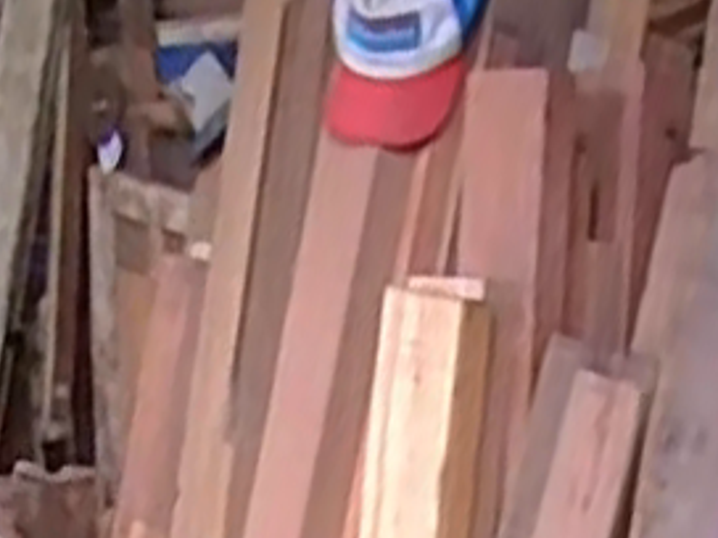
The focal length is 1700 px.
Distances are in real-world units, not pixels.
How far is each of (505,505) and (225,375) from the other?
472 millimetres

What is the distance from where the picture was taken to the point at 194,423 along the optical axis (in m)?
2.104

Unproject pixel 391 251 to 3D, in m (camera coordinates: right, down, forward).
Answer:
(0.034, -0.018, 1.774)

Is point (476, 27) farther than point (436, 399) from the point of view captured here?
Yes

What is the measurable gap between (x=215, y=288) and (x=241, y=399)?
0.155m

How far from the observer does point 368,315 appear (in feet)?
5.763

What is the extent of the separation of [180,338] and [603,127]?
23.71 inches

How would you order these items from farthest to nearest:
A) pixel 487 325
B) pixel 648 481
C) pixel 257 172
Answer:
pixel 257 172, pixel 487 325, pixel 648 481

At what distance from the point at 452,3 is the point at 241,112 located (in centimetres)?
45.6

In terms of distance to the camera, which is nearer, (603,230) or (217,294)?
(603,230)

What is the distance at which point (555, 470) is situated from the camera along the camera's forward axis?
157.8 centimetres

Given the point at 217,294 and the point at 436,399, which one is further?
the point at 217,294

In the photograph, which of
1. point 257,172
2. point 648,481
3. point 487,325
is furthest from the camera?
point 257,172

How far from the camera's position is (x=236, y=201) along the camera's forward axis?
2.075 m

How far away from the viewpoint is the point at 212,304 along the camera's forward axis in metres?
2.081

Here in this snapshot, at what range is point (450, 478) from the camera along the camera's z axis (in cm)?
169.6

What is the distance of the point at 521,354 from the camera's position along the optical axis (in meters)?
1.752

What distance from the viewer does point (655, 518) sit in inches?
62.49

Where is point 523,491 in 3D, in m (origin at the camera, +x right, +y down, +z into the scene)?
(0.158, 0.213, 1.619)

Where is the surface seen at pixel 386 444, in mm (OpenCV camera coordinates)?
(28, 176, 1694)

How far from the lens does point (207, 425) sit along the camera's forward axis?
6.806ft

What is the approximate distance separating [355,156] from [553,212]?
227 mm

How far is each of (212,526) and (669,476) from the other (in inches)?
26.25
